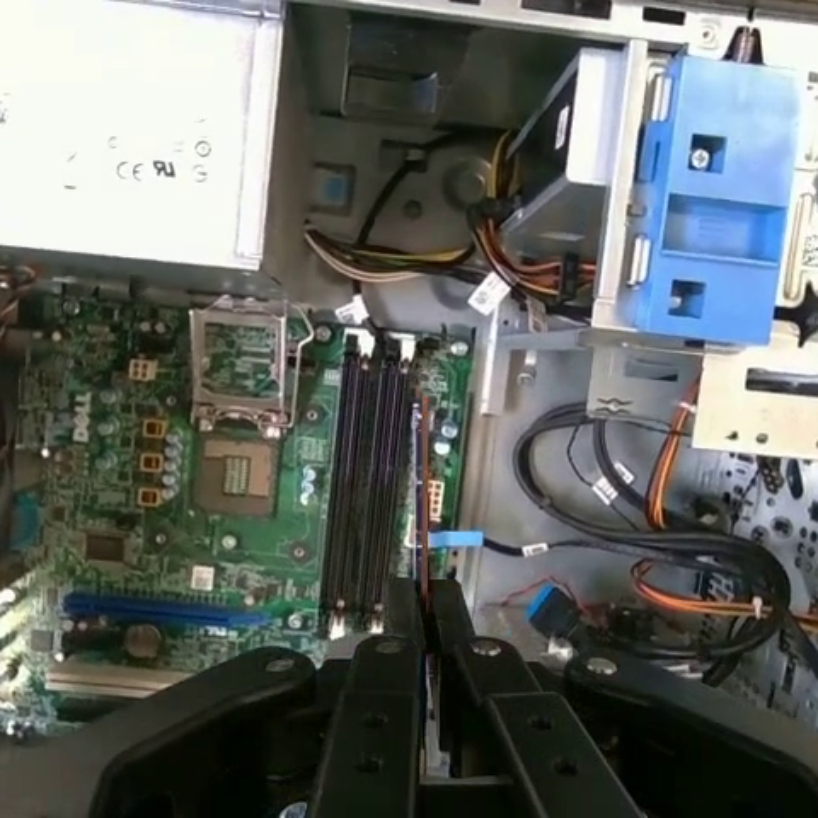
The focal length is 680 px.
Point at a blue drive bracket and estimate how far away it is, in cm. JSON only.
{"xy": [718, 157], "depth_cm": 20.2}
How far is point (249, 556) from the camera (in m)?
0.367
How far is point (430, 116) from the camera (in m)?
0.208
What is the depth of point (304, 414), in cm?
36.0
